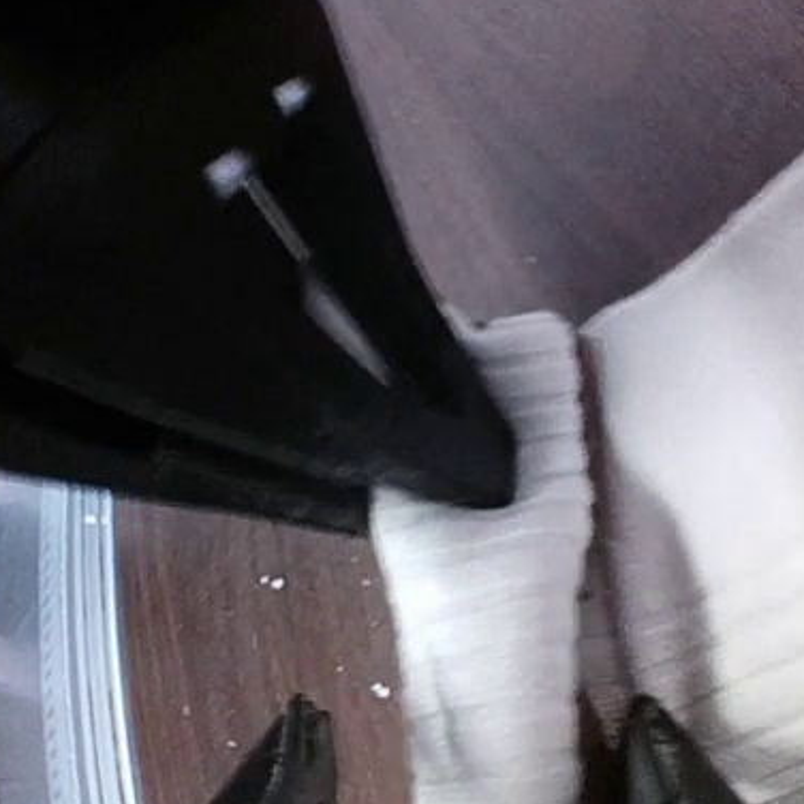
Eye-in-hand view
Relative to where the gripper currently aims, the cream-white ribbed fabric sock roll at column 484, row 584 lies 0 cm right and 2 cm up.
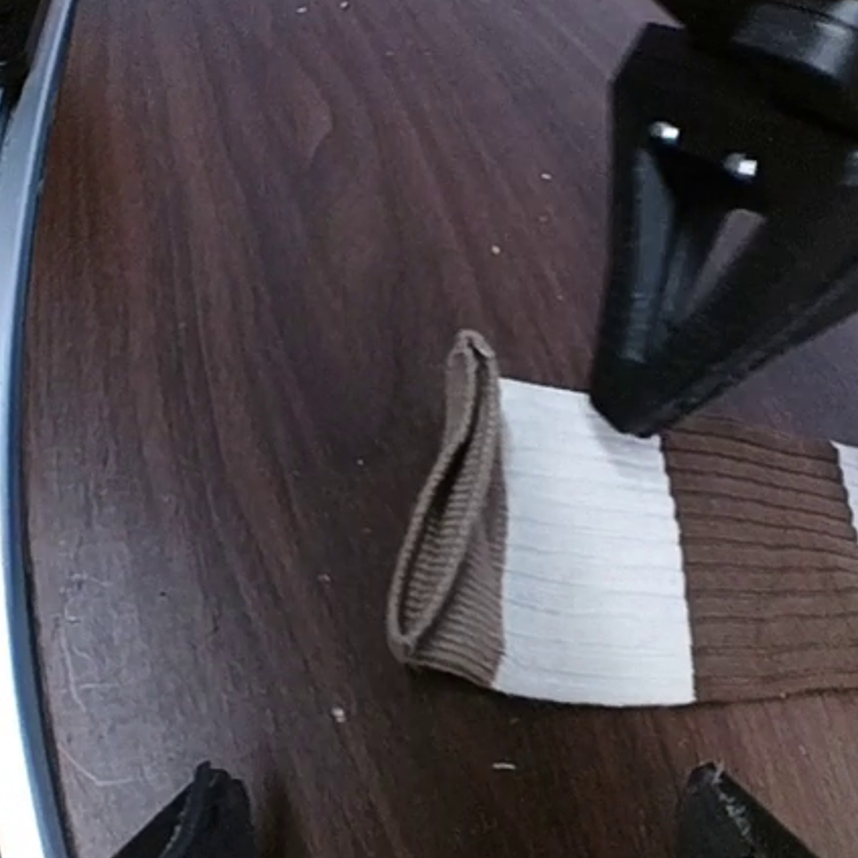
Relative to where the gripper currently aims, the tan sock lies 3 cm right and 0 cm up.
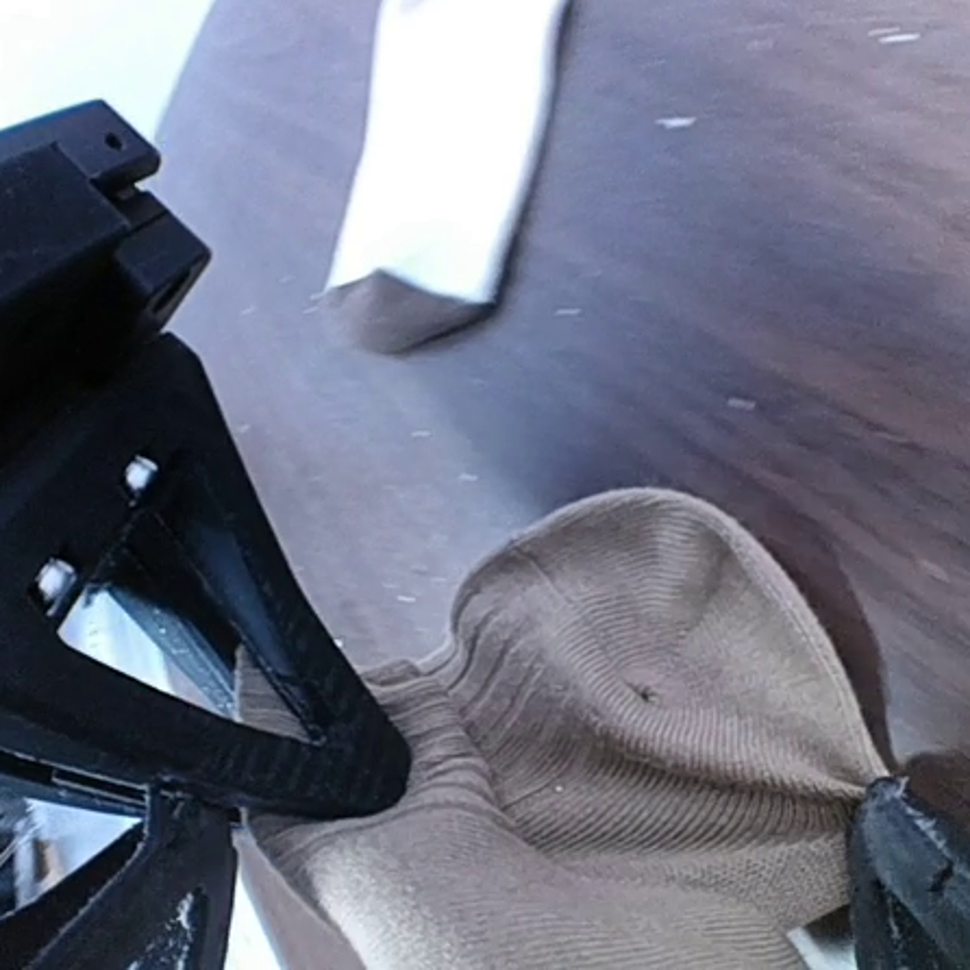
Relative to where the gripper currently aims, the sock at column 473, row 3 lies 2 cm left and 13 cm up.
